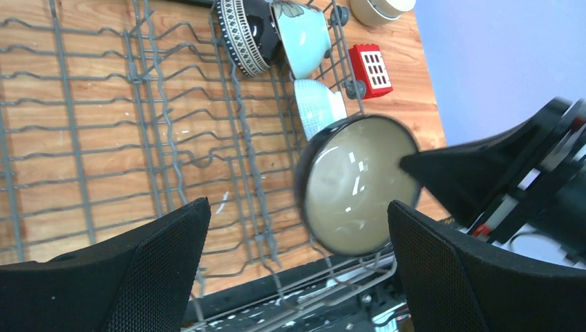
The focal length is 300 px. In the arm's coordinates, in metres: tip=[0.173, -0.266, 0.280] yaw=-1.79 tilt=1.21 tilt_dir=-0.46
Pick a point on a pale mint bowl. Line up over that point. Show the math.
Pale mint bowl: at (300, 19)
Where the gripper would land: (184, 231)
Gap right in the image ≈ 0.093 m
Gap up in the image ≈ 0.277 m
Image right, in the arm's axes = (cos(yaw), sin(yaw)) = (cos(-1.79), sin(-1.79)) = (-0.217, -0.976)
Image up, in the arm's axes = (-sin(yaw), cos(yaw)) = (0.976, -0.217)
Move = gap right × image right + gap up × image up = 0.093 × (-0.217, -0.976) + 0.277 × (0.976, -0.217) = (0.250, -0.151) m
Goal = tip + move = (0.173, -0.266) + (0.250, -0.151) = (0.423, -0.417) m
Length of the move = √(0.250² + (-0.151)²) = 0.292 m
Lined up to begin with (within 0.02 m)? 0.292 ≥ 0.02, so no
